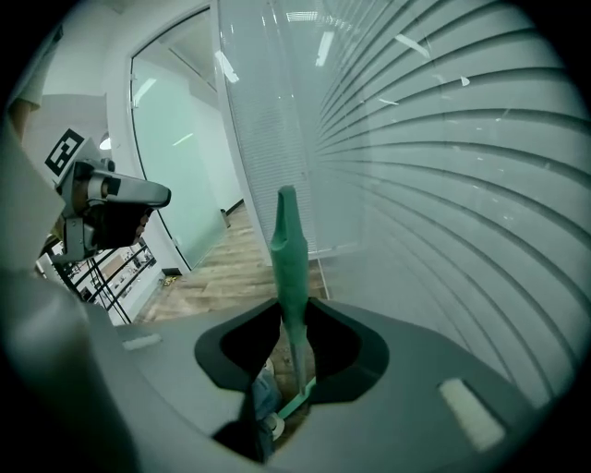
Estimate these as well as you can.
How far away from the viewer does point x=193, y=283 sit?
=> Approx. 110.7 cm
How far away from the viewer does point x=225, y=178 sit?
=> Approx. 310.9 cm
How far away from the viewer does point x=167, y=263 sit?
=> Approx. 117.2 cm
